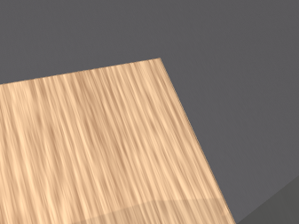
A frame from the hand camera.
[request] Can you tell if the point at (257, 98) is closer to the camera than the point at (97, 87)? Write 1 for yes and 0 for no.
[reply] 0
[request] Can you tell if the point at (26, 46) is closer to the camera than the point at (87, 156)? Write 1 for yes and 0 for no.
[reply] 0
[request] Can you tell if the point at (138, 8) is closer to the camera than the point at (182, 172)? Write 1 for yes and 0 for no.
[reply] 0
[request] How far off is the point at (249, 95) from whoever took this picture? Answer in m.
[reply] 1.29 metres
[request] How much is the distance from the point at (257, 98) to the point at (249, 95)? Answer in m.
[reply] 0.03 metres
